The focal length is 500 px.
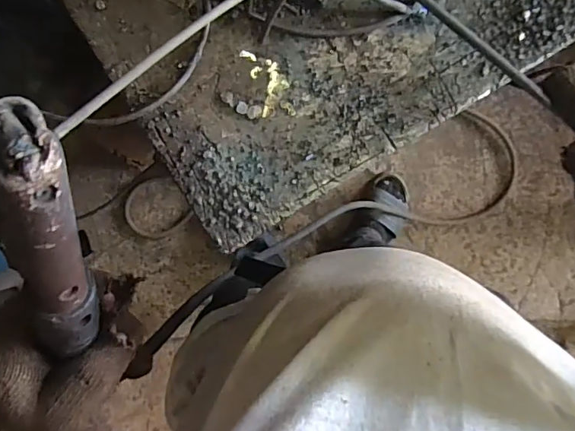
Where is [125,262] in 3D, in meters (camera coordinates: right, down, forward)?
(-0.421, 0.117, 1.269)

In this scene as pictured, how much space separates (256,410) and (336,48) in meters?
0.236

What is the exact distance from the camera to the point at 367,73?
0.352m

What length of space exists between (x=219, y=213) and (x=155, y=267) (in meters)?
0.980

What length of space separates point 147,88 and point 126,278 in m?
0.133

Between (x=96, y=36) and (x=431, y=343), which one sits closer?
(x=431, y=343)

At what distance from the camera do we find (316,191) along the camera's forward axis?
35.8 cm

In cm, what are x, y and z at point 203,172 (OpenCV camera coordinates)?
(-6.1, -3.1, 34.9)

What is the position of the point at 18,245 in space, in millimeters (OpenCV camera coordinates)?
(-659, 70, 1173)

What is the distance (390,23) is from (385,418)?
0.249 m

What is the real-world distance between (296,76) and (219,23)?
2.59 inches

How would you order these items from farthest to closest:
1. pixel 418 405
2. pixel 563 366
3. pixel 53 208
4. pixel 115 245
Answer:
1. pixel 115 245
2. pixel 563 366
3. pixel 418 405
4. pixel 53 208

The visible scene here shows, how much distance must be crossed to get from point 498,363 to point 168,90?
25.5 centimetres

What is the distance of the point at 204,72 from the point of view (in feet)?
1.120

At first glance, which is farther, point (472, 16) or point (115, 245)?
point (115, 245)

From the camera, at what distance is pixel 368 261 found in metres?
0.351

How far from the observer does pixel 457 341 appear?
0.280 meters

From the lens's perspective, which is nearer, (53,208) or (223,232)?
(53,208)

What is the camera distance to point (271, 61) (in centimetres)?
34.6

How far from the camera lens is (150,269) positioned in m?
1.275

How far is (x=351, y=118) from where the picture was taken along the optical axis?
0.354 m

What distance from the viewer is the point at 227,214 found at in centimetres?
35.3

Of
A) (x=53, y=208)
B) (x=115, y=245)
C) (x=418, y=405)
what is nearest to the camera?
(x=53, y=208)
